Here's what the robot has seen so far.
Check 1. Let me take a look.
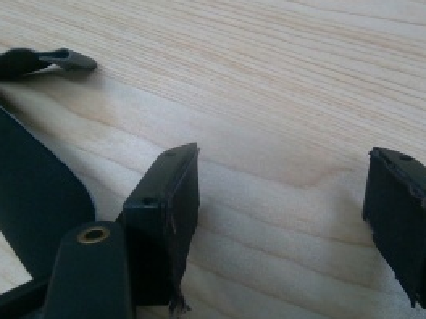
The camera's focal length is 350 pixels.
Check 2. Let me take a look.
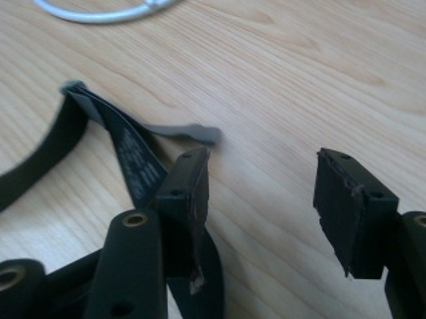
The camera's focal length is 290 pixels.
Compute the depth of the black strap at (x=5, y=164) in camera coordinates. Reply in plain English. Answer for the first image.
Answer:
Its depth is about 11.0 centimetres.
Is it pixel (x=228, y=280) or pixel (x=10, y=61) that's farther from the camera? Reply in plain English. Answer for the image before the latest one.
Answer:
My answer is pixel (x=10, y=61).
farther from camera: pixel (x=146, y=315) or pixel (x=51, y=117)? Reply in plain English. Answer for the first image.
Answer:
Pixel (x=51, y=117) is further.
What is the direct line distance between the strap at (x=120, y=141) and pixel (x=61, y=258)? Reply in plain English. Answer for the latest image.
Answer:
Approximately 6.1 centimetres.
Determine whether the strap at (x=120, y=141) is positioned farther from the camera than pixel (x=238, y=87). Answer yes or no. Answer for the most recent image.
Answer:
No
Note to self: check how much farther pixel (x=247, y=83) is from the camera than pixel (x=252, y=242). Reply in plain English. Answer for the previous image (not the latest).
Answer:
Approximately 3.1 centimetres.
